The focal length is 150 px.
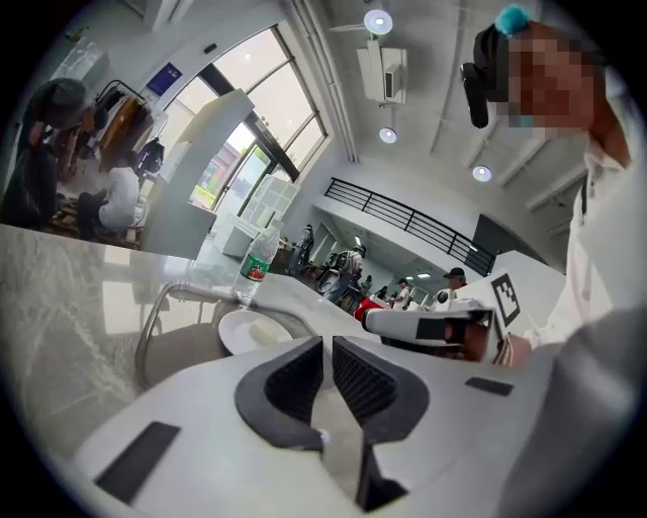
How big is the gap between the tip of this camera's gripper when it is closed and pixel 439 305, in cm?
15.9

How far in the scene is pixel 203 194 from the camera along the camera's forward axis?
2503mm

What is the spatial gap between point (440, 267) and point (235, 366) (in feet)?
16.240

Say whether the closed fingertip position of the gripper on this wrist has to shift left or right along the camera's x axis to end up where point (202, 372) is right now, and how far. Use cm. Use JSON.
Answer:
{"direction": "left", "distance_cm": 6.9}

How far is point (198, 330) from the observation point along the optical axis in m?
0.197

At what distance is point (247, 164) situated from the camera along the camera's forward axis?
2.911 meters

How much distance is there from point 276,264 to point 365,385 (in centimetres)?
392.2

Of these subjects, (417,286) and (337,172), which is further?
(417,286)

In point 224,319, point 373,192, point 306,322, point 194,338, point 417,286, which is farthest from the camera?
point 417,286

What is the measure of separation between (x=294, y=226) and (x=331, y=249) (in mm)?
2047

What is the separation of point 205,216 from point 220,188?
209.0cm

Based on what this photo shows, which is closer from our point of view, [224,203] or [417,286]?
[224,203]

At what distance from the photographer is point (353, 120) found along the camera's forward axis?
12.738 ft

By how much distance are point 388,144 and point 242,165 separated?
16.920 feet

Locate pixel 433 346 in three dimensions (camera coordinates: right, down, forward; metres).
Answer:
(0.107, 0.087, 0.120)

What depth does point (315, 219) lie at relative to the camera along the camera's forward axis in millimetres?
5395

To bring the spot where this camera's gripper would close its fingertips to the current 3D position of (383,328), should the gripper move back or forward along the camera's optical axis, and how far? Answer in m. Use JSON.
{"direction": "forward", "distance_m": 0.022}

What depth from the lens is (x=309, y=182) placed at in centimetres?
431.6

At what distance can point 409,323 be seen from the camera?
12.4cm

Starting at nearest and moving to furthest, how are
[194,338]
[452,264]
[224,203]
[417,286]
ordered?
[194,338]
[224,203]
[452,264]
[417,286]

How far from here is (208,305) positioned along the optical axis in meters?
0.268

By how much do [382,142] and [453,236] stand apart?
4.219 m

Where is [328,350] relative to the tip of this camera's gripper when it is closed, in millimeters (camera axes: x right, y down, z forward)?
(-1, 188, 254)

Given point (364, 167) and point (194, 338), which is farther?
point (364, 167)

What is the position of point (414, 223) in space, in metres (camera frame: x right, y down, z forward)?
(2.733, -1.088, 4.187)

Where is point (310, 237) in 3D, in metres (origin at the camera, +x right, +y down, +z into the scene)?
(-0.422, -0.634, 4.437)

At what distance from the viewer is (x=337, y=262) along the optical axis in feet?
9.240
